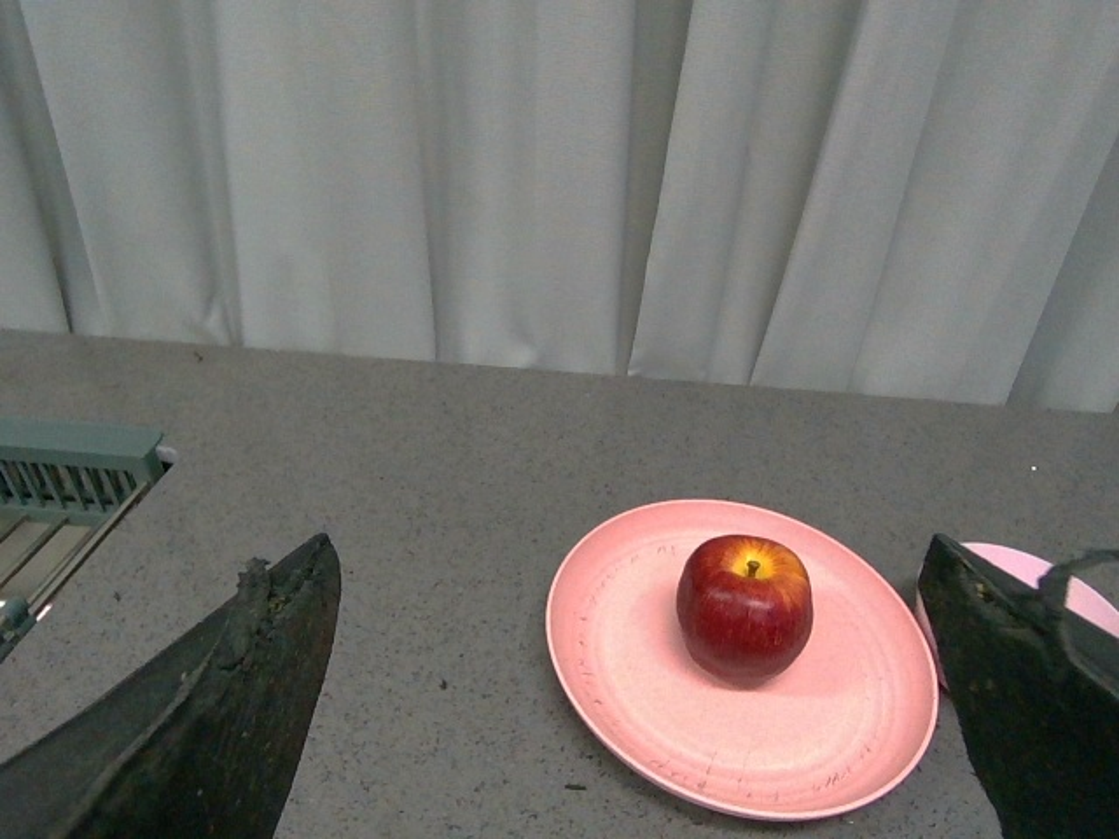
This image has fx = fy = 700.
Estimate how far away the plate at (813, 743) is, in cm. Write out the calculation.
Actual span ≈ 22.4 cm
Opposite edges: (559, 568), (923, 751)
Span in pixels = √((923 − 559)² + (751 − 568)²) = 407 px
Distance = focal length × actual span ÷ span in pixels = 700 × 22.4 ÷ 407 = 38.5 cm
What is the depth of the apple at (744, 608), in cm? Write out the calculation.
Actual span ≈ 8.4 cm
Opposite edges: (744, 535), (744, 686)
Span in pixels = 686 − 535 = 151 px
Distance = focal length × actual span ÷ span in pixels = 700 × 8.4 ÷ 151 = 38.9 cm
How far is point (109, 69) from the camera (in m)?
0.60
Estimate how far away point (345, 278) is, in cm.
69.7
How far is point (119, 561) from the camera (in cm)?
48.3
